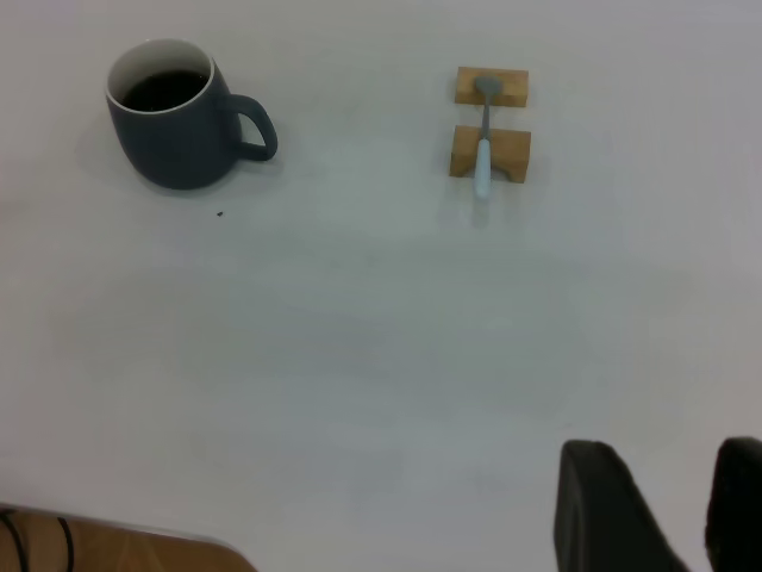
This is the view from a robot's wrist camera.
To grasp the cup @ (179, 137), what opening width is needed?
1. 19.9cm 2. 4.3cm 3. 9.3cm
3
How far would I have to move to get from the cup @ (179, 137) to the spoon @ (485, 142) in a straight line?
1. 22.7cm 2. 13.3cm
1
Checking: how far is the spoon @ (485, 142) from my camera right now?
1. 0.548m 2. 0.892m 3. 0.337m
1
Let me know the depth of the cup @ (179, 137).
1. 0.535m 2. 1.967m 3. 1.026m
1
